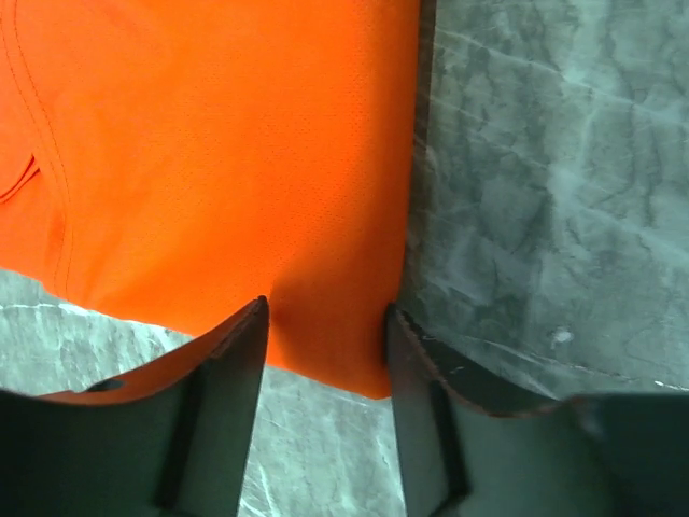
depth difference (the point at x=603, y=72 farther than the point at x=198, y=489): 3.2 cm
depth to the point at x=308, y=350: 15.6 cm
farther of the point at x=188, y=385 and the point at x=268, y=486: The point at x=268, y=486
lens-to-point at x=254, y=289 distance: 16.3 cm
